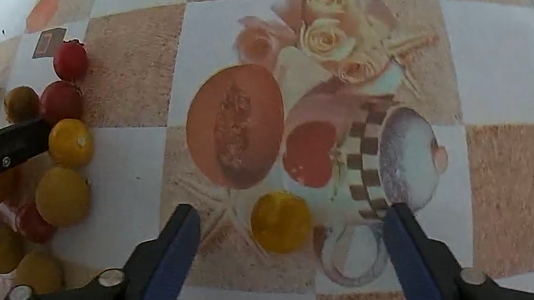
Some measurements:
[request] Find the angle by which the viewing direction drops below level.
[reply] 75 degrees
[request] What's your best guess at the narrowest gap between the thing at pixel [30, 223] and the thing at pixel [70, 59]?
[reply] 6.4 cm
